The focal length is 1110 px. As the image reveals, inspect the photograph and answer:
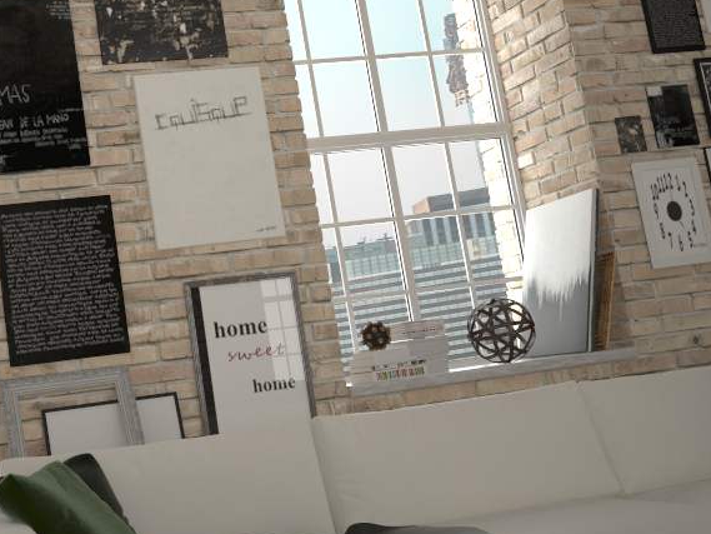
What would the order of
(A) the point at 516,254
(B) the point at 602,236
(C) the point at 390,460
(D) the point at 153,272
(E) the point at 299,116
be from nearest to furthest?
(C) the point at 390,460, (D) the point at 153,272, (E) the point at 299,116, (B) the point at 602,236, (A) the point at 516,254

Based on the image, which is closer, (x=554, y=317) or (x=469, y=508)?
(x=469, y=508)

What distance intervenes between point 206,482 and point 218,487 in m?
0.04

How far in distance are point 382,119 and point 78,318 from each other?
7.17 ft

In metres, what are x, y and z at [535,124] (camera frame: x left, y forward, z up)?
(-0.91, 6.05, 0.74)

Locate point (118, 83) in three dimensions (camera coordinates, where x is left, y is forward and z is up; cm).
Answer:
(103, 477, 80)

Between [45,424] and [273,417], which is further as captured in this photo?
[273,417]

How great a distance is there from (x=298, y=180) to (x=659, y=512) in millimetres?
2333

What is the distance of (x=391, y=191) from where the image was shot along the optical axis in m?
5.97

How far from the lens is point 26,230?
4509 mm

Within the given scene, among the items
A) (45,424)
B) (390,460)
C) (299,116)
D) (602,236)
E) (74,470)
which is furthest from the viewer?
(602,236)

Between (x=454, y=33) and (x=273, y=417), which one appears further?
(x=454, y=33)

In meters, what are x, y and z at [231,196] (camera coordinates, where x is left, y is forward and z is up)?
(0.53, 4.88, 0.30)

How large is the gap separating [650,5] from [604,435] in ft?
9.11

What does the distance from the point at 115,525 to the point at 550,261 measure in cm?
348

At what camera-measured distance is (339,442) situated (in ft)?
11.7

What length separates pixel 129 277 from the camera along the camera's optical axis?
468 cm

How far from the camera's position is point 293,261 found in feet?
16.3

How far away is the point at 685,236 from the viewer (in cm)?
576

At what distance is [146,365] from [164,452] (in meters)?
1.34

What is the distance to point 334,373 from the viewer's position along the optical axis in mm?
4978

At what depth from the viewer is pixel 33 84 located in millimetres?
4602

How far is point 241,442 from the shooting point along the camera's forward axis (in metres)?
3.46
